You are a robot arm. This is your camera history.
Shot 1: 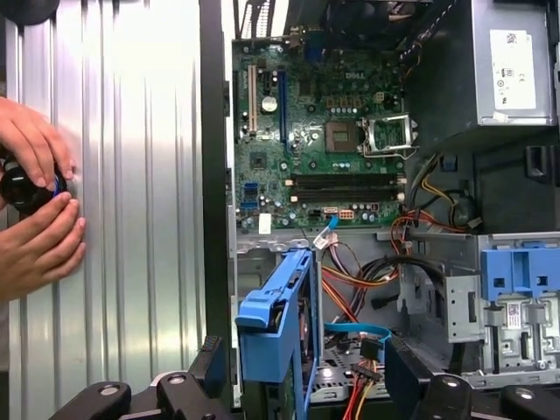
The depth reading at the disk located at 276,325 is nineteen centimetres.
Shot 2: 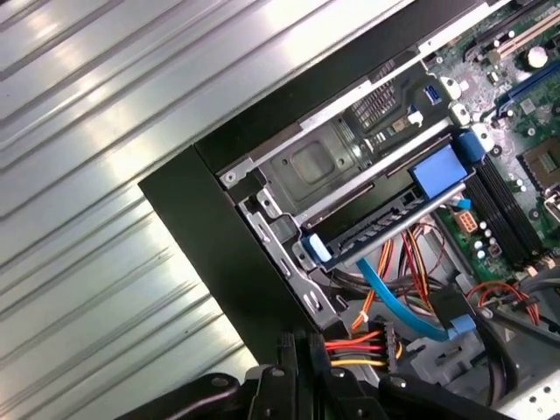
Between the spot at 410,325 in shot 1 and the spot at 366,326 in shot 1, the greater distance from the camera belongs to the spot at 410,325 in shot 1.
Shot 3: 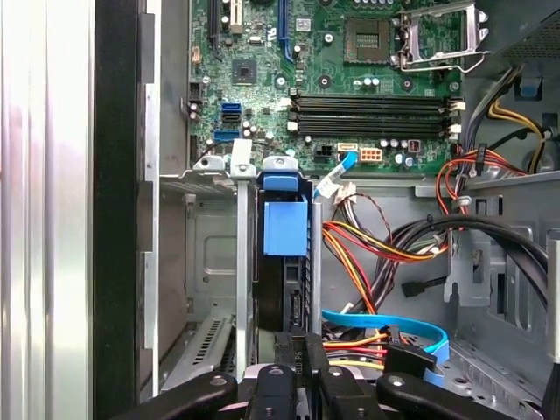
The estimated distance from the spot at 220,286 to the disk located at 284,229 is eighteen centimetres.
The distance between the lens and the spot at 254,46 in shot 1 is forty-six centimetres.
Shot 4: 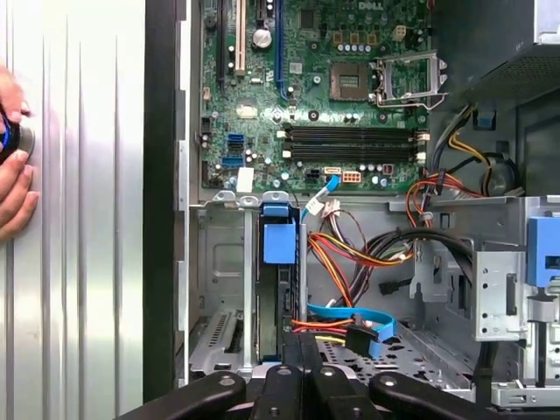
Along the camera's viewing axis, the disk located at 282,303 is twenty-four centimetres out.
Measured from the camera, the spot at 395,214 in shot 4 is thirty-nine centimetres away.
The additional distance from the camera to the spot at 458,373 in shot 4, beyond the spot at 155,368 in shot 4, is four centimetres.
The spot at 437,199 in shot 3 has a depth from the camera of thirty centimetres.
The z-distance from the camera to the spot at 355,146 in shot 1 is forty-six centimetres.
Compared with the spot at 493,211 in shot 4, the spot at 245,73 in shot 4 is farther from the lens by ten centimetres.
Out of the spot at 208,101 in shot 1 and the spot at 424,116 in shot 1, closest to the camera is the spot at 208,101 in shot 1.
